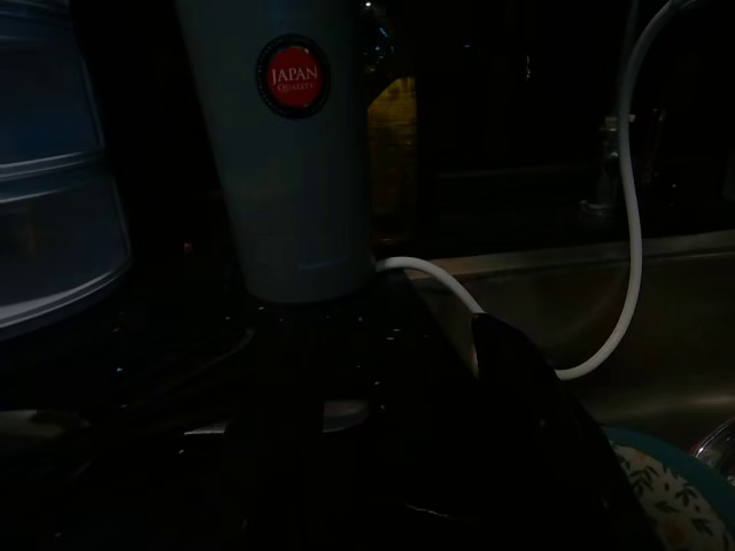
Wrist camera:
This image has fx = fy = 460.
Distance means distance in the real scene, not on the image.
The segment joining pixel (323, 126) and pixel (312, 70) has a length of 3.4 centimetres.
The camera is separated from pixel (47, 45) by 32.3 centimetres.
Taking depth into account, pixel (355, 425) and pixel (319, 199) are 15.9 centimetres apart.
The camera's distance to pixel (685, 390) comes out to 52.9 centimetres.
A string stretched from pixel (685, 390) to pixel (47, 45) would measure 70.0 centimetres.
